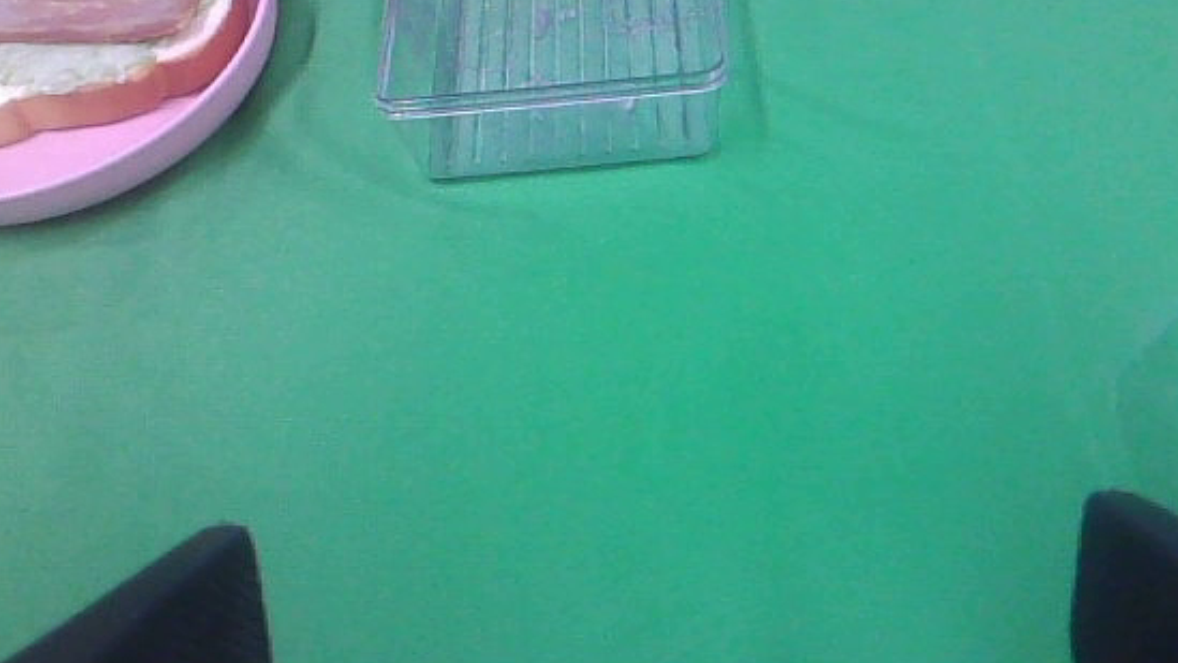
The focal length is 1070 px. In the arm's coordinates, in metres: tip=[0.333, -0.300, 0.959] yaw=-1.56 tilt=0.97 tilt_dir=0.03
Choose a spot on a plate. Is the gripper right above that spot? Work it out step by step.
Plate: pixel (54, 172)
Going straight down, the gripper lands: below the image
Gap right in the image ≈ -0.245 m
Gap up in the image ≈ 0.258 m
Image right, in the arm's axes = (cos(yaw), sin(yaw)) = (cos(-1.56), sin(-1.56)) = (0.011, -1.000)
Image up, in the arm's axes = (-sin(yaw), cos(yaw)) = (1.000, 0.011)
Move = gap right × image right + gap up × image up = -0.245 × (0.011, -1.000) + 0.258 × (1.000, 0.011) = (0.255, 0.248) m
Goal = tip + move = (0.333, -0.300) + (0.255, 0.248) = (0.588, -0.052) m
Length of the move = √(0.255² + 0.248²) = 0.356 m
Lined up (within 0.02 m)? 0.356 ≥ 0.02, so no
